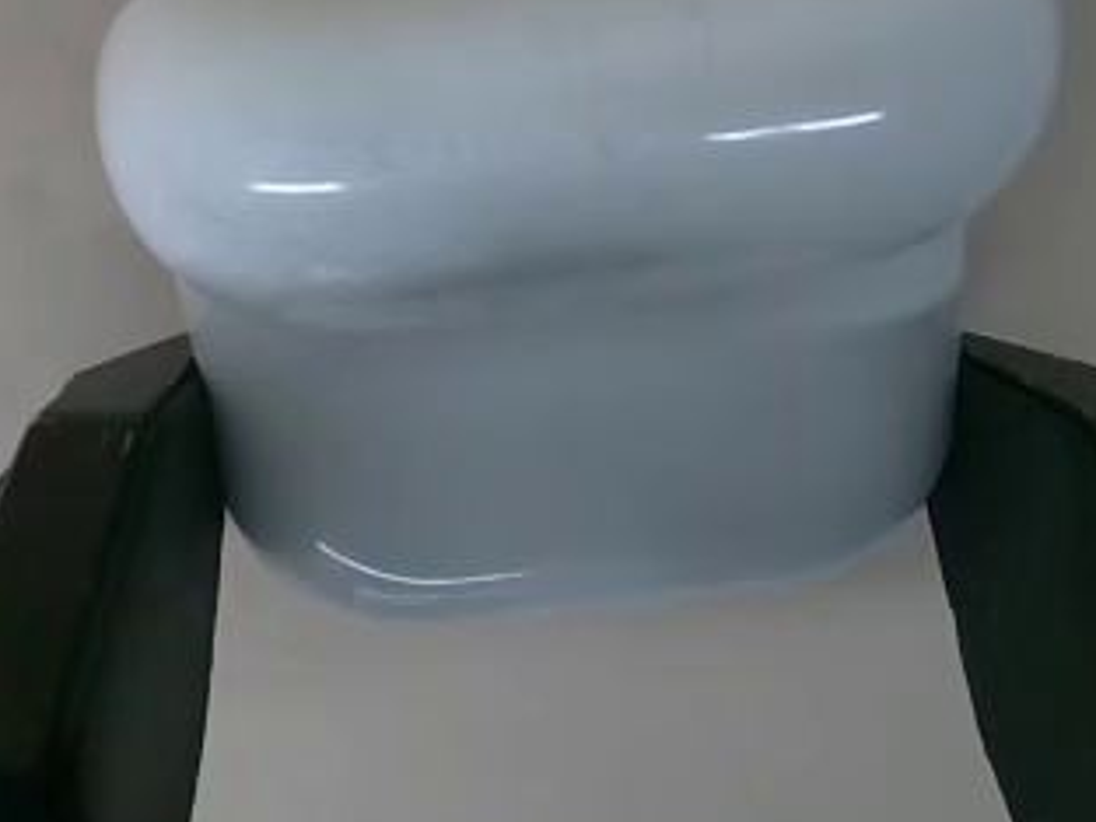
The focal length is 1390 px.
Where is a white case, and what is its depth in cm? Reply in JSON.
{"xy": [576, 197], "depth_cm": 7.1}
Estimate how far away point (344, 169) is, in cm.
7.0
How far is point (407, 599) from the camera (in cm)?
9.2
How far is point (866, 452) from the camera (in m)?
0.087
